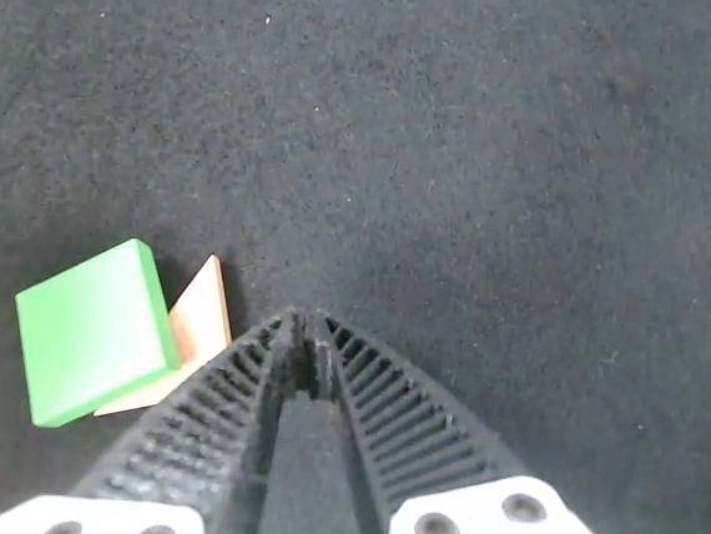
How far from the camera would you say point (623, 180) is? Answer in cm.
15.4 centimetres
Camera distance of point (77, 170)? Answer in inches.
6.1 inches
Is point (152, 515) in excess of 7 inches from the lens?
Nope
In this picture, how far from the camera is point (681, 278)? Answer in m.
0.150 metres
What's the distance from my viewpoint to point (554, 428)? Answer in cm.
14.4 centimetres
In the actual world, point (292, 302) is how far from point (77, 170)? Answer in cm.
7.0 centimetres
